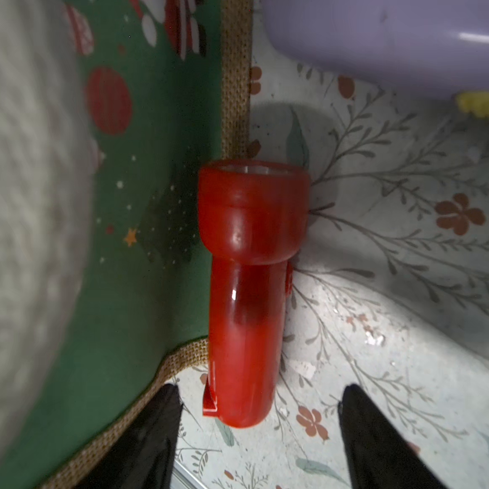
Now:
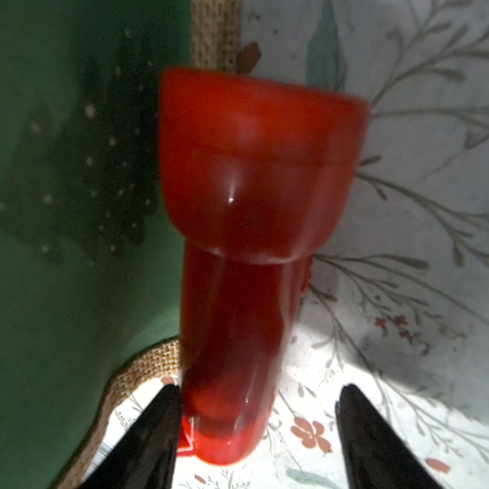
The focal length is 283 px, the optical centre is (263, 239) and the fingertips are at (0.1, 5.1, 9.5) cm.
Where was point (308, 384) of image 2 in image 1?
[306, 375]
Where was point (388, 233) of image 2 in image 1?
[345, 253]
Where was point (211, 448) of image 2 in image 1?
[230, 410]
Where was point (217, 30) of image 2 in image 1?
[235, 135]
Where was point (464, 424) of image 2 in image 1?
[422, 405]
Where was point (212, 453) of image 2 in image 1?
[232, 416]
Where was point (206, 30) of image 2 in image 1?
[229, 135]
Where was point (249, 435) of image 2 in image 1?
[258, 401]
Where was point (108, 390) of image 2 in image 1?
[163, 363]
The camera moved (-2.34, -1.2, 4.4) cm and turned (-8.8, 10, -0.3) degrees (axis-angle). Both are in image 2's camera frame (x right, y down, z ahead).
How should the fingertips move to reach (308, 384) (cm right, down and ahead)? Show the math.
In image 1: (306, 375)
Lens distortion: small
With the camera's turn undone = (306, 375) rotated by (8.8, -10, 0.3) degrees = (255, 324)
Parallax in y = 324 - 384 = -60 px
Pixels from centre = 324 - 239 = 85 px
Depth = (focal length * move down - pixels from centre * move ahead) / parallax = (283 * (-1.2) - 85 * 4.4) / (-60) = (-339.6 - 374) / (-60) = -713.6 / (-60) = 11.9 cm
Right of the camera: about 1.9 cm
Down from the camera: about 5.7 cm
From the fingertips = (right, down, depth) - fingertips = (1.9, 5.7, 11.9) - (0.1, 5.1, 9.5) = (1.8, 0.6, 2.4) cm
Would the fingertips close on that exact spot? no
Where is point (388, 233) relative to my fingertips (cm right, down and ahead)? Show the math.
In image 1: (345, 253)
Lens distortion: small
With the camera's turn undone = (345, 253) rotated by (8.8, -10, 0.3) degrees = (294, 210)
Parallax in x = 294 - 388 = -94 px
Pixels from centre = 294 - 263 = 31 px
Depth = (focal length * move right - pixels from centre * move ahead) / parallax = (283 * (-2.34) - 31 * 4.4) / (-94) = (-662.22 - 136.4) / (-94) = -798.62 / (-94) = 8.5 cm
Right of the camera = (x - centre x) * depth / focal length = (388 - 263) * 8.5 / 283 = 3.8 cm
Down from the camera = (y - centre y) * depth / focal length = (233 - 239) * 8.5 / 283 = -0.2 cm
From the fingertips = (right, down, depth) - fingertips = (3.8, -0.2, 8.5) - (0.1, 5.1, 9.5) = (3.7, -5.3, -1.0) cm
Would the fingertips close on that exact spot? no
